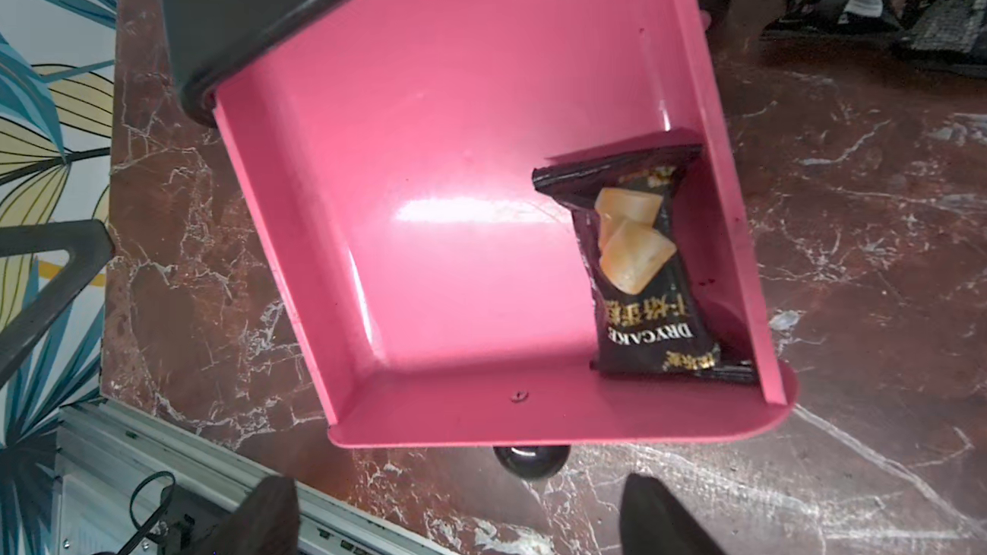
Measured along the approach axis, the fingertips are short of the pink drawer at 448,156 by 5.0 in.
